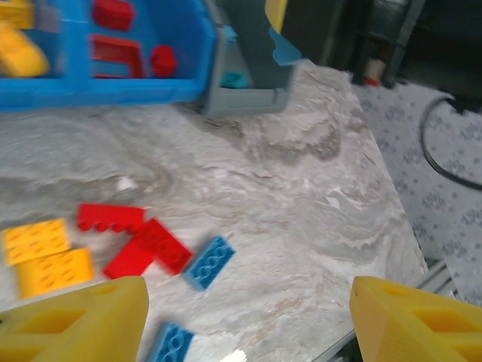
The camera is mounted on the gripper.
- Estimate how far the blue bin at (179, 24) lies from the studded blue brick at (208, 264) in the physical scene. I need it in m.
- about 0.309 meters
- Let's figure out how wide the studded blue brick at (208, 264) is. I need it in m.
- about 0.034 meters
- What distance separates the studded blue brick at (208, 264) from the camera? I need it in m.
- about 0.349 meters
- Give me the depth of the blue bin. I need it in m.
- about 0.386 meters
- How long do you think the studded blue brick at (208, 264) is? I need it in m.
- about 0.065 meters
